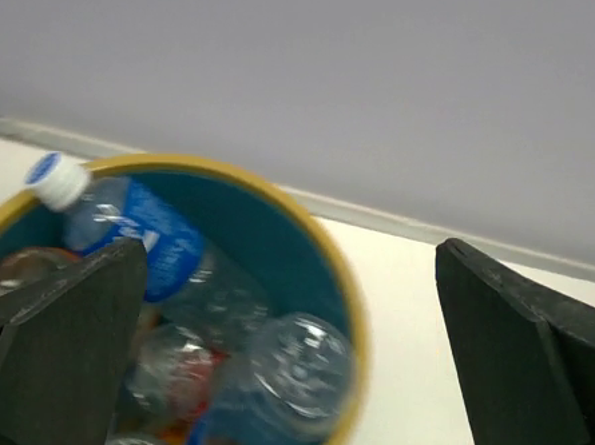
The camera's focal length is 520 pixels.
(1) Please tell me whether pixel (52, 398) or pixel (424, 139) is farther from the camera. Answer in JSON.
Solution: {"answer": "pixel (424, 139)"}
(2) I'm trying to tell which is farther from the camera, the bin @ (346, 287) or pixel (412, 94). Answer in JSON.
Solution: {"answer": "pixel (412, 94)"}
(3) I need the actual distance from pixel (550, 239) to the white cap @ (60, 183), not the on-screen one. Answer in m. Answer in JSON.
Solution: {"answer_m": 0.711}
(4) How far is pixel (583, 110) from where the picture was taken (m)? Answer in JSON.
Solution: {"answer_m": 0.599}
